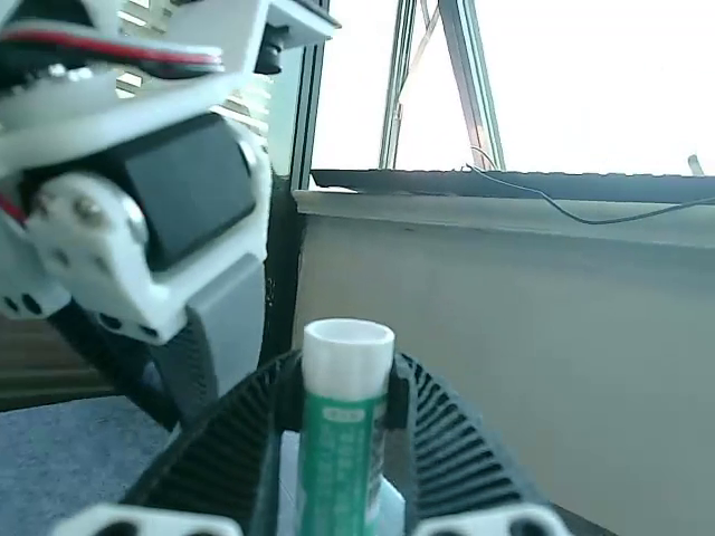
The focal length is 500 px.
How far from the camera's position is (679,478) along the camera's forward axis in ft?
1.250

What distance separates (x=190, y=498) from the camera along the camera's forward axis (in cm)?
7.8

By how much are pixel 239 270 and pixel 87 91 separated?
5.8 cm

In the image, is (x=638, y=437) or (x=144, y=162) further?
(x=638, y=437)

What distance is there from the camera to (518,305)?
1.564 ft

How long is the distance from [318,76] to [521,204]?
40.2 cm

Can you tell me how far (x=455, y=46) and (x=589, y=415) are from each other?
0.693 m

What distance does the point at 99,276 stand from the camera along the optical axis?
11.3cm

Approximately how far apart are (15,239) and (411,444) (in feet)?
0.348

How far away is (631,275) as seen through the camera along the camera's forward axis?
404mm

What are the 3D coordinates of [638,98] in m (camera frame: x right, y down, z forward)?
(0.391, -0.248, 0.738)

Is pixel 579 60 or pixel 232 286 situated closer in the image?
pixel 232 286

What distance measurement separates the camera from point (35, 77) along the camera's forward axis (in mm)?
106

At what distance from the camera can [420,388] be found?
108 millimetres

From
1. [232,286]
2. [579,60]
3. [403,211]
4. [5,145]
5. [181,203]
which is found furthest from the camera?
[579,60]

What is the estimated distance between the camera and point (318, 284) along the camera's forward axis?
0.696 meters

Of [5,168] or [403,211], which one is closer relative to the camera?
[5,168]

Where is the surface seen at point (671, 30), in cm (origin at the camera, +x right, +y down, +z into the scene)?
(41.1, -32.4, 68.6)

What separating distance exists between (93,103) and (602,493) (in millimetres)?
459

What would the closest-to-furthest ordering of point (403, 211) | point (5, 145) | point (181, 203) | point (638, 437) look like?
point (5, 145) < point (181, 203) < point (638, 437) < point (403, 211)

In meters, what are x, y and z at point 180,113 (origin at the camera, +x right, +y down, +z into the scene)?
(-0.045, -0.037, 0.121)

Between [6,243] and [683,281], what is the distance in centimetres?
41.1

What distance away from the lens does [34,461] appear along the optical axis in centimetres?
41.8
